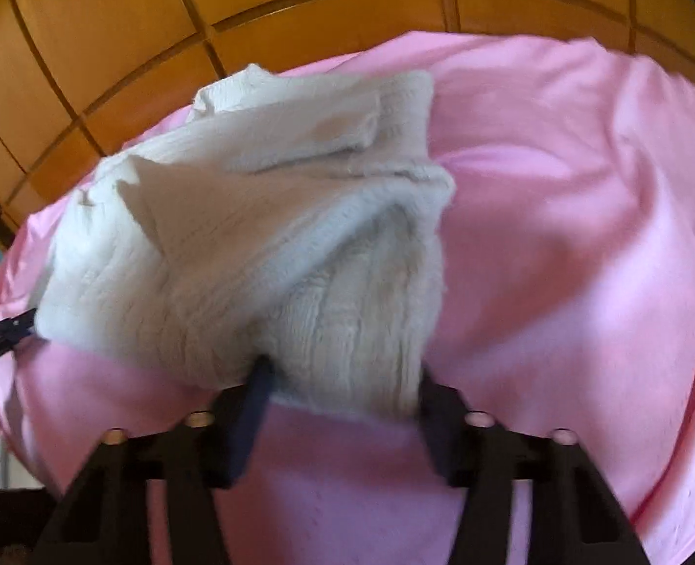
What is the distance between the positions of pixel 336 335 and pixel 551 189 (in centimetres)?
17.1

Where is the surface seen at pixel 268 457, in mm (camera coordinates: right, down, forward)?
(-38, 84, 125)

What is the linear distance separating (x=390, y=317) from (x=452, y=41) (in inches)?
15.53

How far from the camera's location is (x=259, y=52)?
0.382 meters

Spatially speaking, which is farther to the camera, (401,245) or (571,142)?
(571,142)

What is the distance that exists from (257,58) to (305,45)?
0.084 metres

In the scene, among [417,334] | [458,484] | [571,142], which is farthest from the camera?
[571,142]

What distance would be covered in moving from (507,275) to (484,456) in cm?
10.9

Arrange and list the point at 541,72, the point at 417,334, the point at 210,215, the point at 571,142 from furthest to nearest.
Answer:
the point at 541,72
the point at 571,142
the point at 210,215
the point at 417,334

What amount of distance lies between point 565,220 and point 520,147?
6.6cm

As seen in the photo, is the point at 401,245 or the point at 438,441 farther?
the point at 401,245

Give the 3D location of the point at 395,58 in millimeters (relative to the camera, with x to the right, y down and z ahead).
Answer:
(59, -273, 290)

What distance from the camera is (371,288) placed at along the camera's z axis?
10.8cm

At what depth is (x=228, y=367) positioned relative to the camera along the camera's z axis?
112 millimetres

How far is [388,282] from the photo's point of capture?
4.22 inches

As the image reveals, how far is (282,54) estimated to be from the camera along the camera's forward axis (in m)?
0.389

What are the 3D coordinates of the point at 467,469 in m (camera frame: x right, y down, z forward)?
(0.029, 0.045, 0.059)

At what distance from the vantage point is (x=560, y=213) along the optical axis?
15.1 cm

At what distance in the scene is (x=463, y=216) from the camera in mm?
162

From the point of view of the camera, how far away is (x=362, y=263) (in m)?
0.114

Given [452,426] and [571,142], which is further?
[571,142]

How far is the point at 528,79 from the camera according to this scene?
0.226 m
